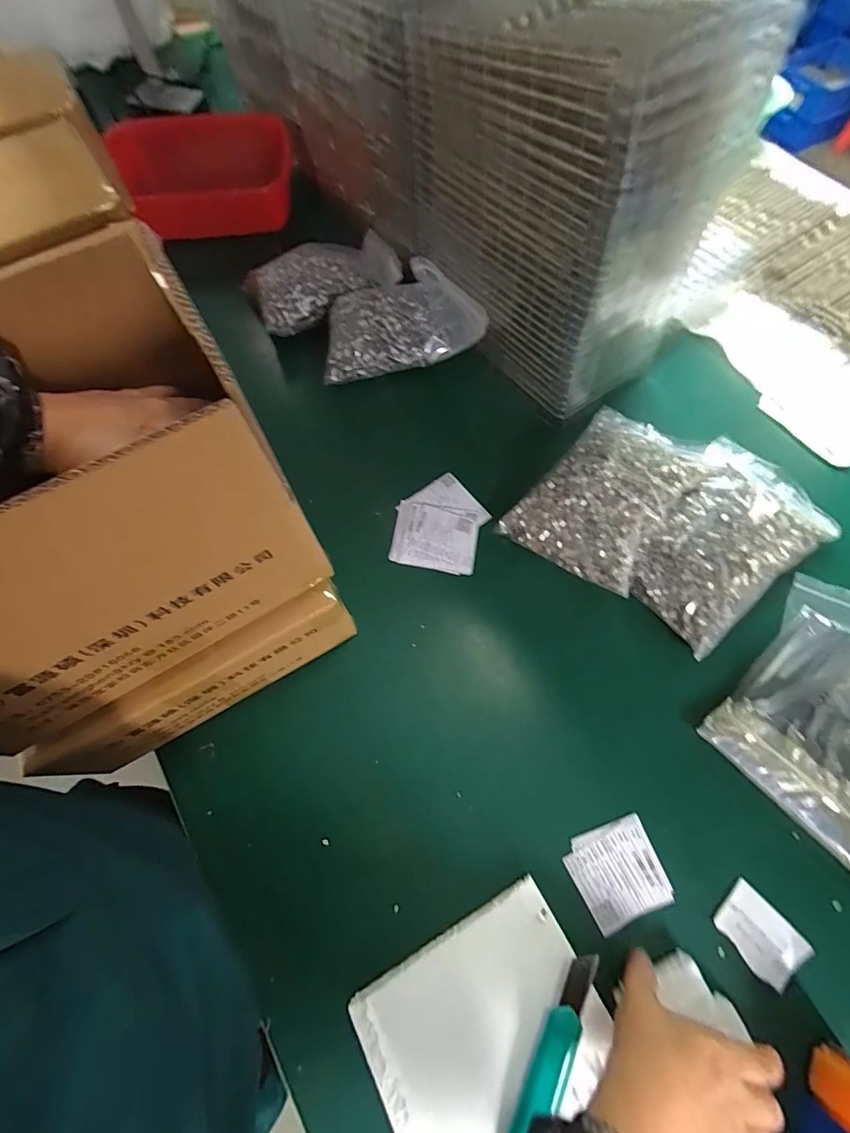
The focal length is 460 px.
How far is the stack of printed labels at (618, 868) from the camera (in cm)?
38.6
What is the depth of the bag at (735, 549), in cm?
48.5
